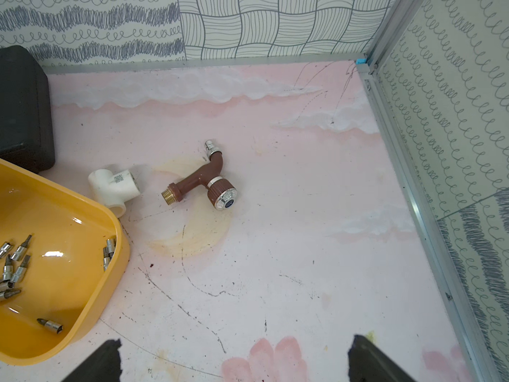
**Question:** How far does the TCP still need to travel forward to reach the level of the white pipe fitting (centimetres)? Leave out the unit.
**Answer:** 24.1

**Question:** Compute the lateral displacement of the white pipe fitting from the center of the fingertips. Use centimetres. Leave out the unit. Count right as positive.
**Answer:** -15.9

